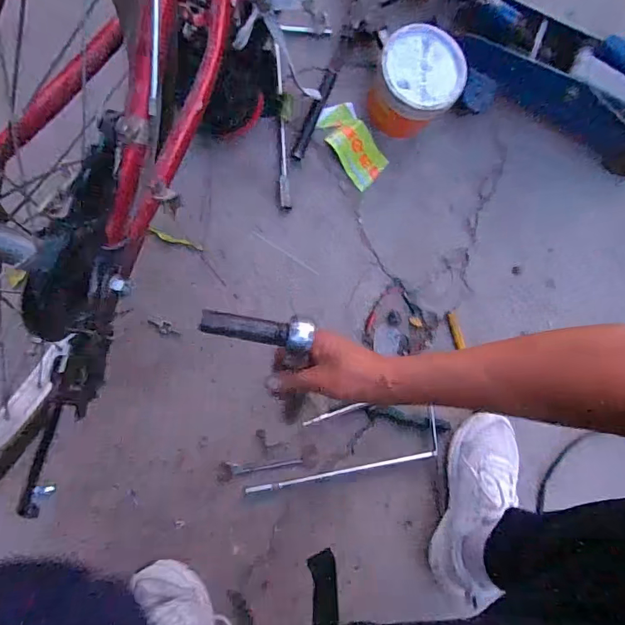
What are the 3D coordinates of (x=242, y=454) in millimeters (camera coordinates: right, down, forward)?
(-102, 207, 619)

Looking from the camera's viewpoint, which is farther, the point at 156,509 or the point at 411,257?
the point at 411,257

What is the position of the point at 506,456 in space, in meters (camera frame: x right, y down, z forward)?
(0.282, 0.209, 0.619)

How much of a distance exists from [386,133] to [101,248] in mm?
534

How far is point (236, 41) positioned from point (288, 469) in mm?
578

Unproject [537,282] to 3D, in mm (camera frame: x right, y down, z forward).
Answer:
(377, -50, 714)

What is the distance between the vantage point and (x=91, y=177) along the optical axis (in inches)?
10.28

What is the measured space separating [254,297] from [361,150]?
288 mm

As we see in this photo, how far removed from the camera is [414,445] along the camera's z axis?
0.656 m

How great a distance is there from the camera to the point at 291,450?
619 mm

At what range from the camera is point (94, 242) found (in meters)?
0.278

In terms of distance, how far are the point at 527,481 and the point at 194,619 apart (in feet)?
1.734

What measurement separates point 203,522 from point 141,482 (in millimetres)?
106

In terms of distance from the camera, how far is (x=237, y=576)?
609mm

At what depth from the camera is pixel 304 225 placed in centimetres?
65.8

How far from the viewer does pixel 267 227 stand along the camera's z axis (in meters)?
0.650

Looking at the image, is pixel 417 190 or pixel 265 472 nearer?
pixel 265 472

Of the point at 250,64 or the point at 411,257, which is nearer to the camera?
the point at 250,64

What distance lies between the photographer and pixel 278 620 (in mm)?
598

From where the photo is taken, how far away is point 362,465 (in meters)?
0.655

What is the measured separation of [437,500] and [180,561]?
15.04 inches
